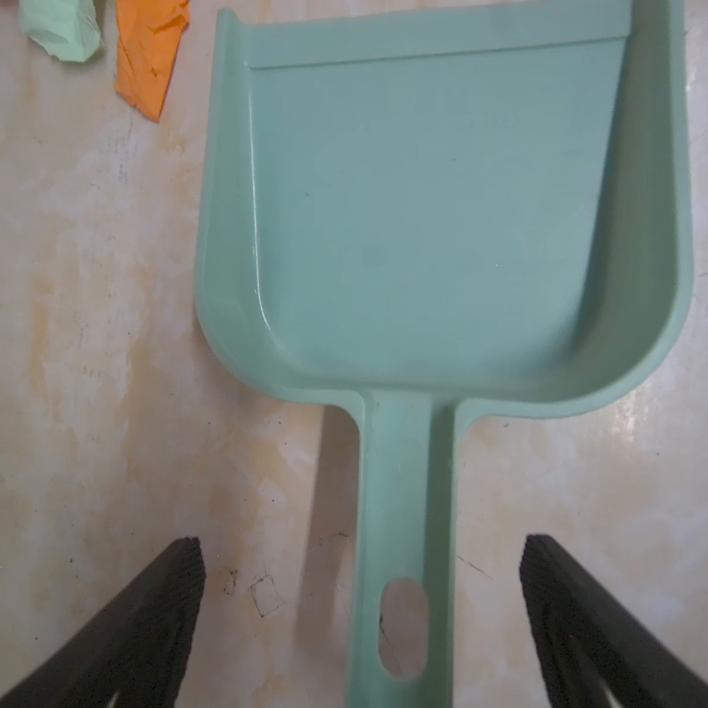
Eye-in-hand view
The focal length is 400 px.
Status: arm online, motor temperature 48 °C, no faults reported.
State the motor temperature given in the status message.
The motor temperature is 48 °C.

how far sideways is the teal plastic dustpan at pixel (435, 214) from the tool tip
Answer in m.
Right 0.029 metres

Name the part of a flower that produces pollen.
The anther

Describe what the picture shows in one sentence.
A pale green dustpan with a hole in its handle lies on a mottled beige surface, with crumpled orange and light green pieces at the top left and two dark gripper fingers at the bottom.

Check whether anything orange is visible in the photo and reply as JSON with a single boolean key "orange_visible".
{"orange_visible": true}

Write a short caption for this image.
Pale green dustpan between gripper fingers

